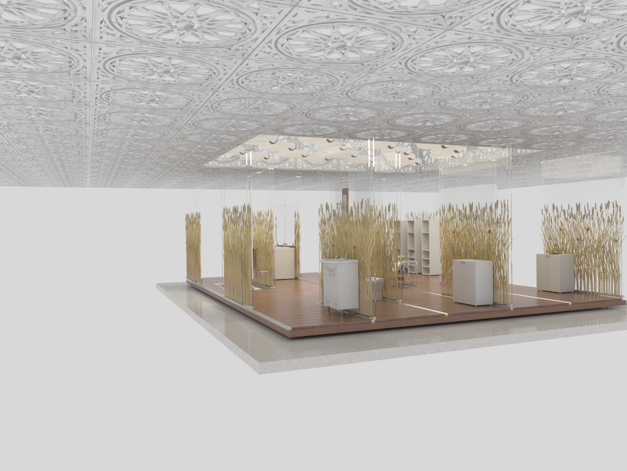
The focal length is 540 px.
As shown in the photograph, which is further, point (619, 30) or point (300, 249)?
point (300, 249)

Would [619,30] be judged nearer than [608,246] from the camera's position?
Yes

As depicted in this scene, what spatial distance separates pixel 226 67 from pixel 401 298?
6064 millimetres

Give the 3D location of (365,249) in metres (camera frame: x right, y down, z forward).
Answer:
(0.74, 0.20, 7.74)

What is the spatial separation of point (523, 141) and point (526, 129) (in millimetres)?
1414

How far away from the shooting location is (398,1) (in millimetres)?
3562

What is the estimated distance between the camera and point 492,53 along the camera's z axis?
471 cm

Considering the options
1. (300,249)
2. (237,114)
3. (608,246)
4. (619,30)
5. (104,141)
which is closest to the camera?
(619,30)

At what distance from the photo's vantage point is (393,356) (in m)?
6.66

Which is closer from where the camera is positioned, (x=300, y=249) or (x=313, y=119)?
(x=313, y=119)

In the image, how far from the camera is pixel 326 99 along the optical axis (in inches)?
247

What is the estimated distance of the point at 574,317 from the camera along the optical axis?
8577mm

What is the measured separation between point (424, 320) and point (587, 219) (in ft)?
14.6

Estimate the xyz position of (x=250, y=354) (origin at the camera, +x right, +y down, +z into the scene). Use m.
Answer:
(-0.74, 1.40, 6.41)

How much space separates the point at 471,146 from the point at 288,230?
200 inches

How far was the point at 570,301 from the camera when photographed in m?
9.25

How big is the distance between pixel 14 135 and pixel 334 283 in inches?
214

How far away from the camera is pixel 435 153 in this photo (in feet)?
43.1

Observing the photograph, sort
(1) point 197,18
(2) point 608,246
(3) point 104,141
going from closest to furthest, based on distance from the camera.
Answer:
1. (1) point 197,18
2. (3) point 104,141
3. (2) point 608,246

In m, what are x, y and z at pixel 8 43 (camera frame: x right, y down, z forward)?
(-2.39, -1.50, 4.25)

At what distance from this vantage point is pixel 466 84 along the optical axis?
571 centimetres

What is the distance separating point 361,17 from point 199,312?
6.92 m

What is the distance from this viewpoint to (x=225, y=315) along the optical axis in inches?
365
